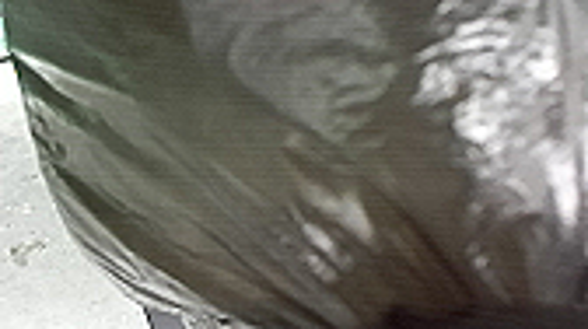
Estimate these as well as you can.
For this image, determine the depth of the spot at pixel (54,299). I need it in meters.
0.834 m

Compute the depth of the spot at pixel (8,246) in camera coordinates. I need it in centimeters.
83.2 cm

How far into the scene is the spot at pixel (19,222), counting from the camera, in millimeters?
854 mm

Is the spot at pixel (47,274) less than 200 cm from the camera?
Yes

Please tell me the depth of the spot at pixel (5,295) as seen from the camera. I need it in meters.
0.799 m

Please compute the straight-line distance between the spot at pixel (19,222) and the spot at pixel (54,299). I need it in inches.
9.0 in

